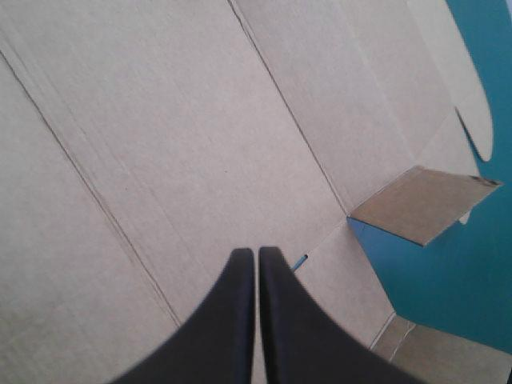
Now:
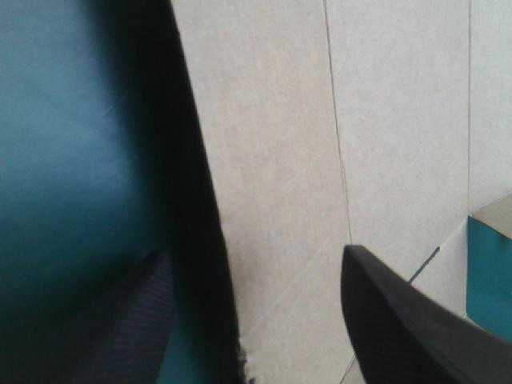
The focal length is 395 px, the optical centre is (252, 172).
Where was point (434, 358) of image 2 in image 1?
on the gripper
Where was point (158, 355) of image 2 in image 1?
on the gripper
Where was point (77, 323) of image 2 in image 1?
on the gripper
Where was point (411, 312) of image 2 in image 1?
on the gripper
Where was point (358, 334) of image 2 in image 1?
on the gripper
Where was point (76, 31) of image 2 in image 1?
out of view
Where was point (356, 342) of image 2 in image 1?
on the gripper
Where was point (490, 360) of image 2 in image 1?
on the gripper
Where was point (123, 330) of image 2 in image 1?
on the gripper
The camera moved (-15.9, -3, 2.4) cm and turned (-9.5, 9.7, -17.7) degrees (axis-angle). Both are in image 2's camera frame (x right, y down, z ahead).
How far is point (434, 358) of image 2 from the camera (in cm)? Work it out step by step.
Same point in image 1: it moves with the camera, so can't triangulate
Depth by eye ≈ 6.3 cm
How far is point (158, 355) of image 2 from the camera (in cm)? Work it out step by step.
Same point in image 1: it moves with the camera, so can't triangulate
Depth by eye ≈ 10.4 cm
